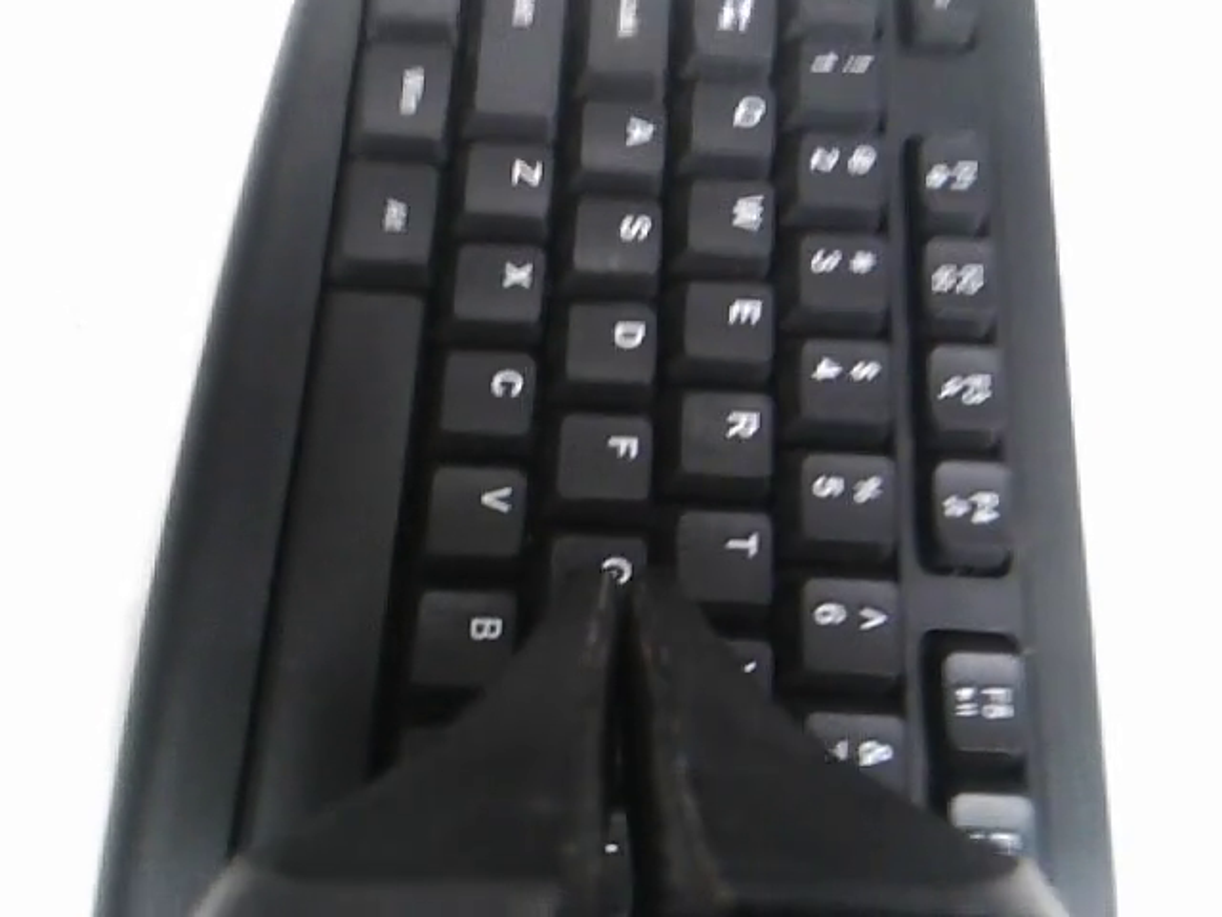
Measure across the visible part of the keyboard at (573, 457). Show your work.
Physical size ≈ 14.4 cm
Edges: (181, 458), (1071, 456)
Size in the image = √((1071 − 181)² + (458 − 456)²) = 890 px
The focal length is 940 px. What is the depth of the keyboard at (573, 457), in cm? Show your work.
Depth = focal length × physical size ÷ size in the image = 940 × 14.4 ÷ 890 = 15.2 cm
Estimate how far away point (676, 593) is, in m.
0.105
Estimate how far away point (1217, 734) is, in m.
0.162
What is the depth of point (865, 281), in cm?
15.6
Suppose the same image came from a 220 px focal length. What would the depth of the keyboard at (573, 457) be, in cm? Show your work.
Depth = focal length × physical size ÷ size in the image = 220 × 14.4 ÷ 890 = 3.6 cm
